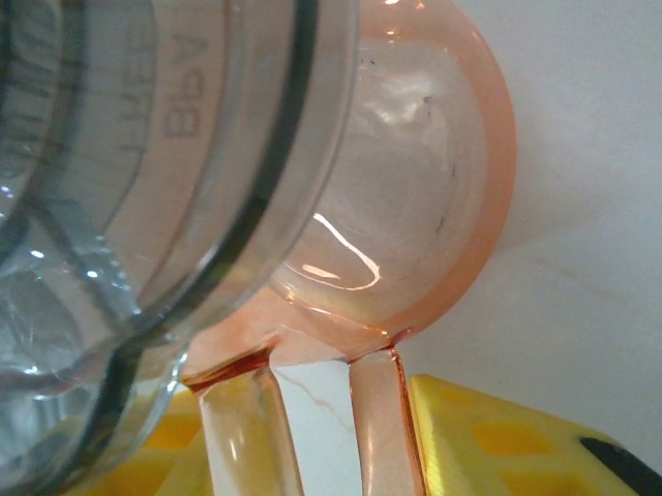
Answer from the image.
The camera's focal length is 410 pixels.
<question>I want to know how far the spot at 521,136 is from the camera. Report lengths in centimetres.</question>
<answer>It's about 10.1 centimetres away.</answer>
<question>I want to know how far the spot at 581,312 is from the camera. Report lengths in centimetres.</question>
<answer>It's about 9.5 centimetres away.</answer>
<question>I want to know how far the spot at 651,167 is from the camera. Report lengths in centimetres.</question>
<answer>It's about 8.8 centimetres away.</answer>
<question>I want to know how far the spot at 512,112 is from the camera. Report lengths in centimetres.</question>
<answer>It's about 10.2 centimetres away.</answer>
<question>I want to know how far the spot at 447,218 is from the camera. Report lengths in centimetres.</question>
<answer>It's about 10.9 centimetres away.</answer>
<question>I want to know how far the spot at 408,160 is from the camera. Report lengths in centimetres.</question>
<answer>It's about 11.4 centimetres away.</answer>
